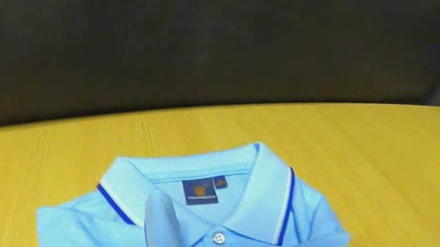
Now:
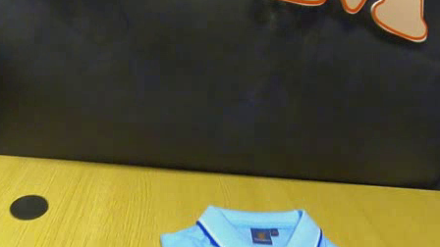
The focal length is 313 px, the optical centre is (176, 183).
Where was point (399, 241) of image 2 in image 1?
[404, 177]
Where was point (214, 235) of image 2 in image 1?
[121, 202]
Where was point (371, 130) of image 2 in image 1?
[338, 33]
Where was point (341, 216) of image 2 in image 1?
[318, 145]
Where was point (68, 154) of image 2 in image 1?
out of view
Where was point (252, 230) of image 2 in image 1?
[186, 184]
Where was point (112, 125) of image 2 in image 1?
out of view
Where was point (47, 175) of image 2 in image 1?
out of view
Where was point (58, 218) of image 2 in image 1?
out of view
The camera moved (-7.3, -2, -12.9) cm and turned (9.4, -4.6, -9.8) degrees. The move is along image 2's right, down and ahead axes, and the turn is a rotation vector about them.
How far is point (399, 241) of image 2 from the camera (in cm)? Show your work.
Match in image 1: (404, 177)
Lens distortion: too large to triangulate
Depth by eye ≈ 38.0 cm
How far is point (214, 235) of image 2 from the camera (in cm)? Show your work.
Match in image 1: (121, 202)
Lens distortion: too large to triangulate
Depth by eye ≈ 37.2 cm
